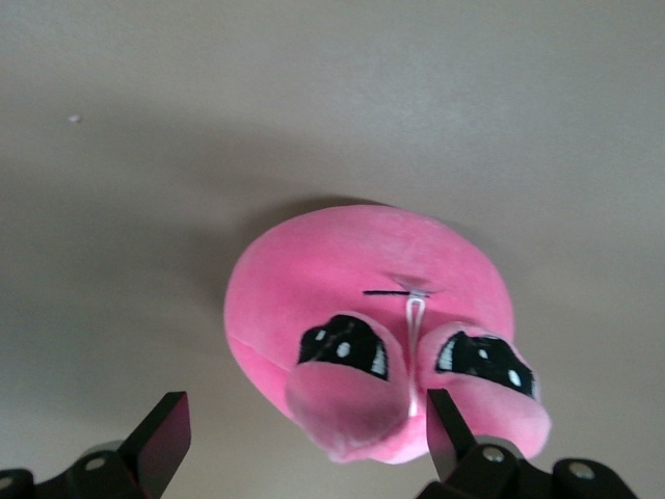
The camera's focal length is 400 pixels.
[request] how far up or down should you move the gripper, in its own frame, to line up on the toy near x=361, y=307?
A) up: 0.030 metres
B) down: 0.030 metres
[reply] A
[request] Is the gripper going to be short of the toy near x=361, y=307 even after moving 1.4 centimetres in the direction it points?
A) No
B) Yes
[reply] B
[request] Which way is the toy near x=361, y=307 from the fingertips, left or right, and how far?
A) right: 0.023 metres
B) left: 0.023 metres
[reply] A
